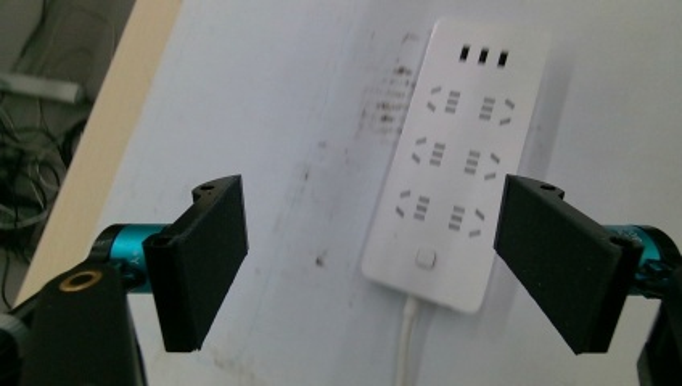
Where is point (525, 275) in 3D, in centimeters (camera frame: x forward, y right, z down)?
(9.7, 5.1, 2.3)

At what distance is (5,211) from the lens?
1284 mm

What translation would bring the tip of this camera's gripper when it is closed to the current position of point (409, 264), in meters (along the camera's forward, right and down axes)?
(0.135, 0.039, 0.043)

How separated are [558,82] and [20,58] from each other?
1877mm

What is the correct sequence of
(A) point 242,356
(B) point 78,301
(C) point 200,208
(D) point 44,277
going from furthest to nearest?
(D) point 44,277
(A) point 242,356
(C) point 200,208
(B) point 78,301

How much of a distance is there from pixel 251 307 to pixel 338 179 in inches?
5.30

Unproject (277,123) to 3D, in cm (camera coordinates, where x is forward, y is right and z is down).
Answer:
(32.9, -6.0, -6.6)

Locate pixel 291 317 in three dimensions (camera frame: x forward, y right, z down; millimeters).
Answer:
(292, -41, 104)

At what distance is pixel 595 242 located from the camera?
7.2 centimetres

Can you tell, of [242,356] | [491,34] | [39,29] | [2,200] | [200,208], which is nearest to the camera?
[200,208]

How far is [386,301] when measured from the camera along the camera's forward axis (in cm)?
27.6

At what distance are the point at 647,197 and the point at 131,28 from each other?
542 millimetres

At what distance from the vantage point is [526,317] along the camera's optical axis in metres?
0.250

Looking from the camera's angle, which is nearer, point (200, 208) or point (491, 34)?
point (200, 208)

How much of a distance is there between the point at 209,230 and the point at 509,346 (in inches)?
9.70

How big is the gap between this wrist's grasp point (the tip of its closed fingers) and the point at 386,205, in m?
0.150

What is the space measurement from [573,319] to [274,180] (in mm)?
270

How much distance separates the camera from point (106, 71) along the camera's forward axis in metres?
1.250

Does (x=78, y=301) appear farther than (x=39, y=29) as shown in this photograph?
No

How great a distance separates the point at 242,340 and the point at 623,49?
1.266 feet

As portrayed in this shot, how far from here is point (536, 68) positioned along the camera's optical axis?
0.252 m

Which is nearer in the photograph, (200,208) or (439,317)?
(200,208)

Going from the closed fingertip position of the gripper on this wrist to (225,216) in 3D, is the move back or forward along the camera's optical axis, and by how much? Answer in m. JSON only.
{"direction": "back", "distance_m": 0.019}

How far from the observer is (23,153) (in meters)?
1.308

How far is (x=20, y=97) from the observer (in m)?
1.351

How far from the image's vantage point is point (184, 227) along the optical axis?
76 mm

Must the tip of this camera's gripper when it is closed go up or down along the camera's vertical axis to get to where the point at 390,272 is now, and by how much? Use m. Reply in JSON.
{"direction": "down", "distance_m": 0.050}
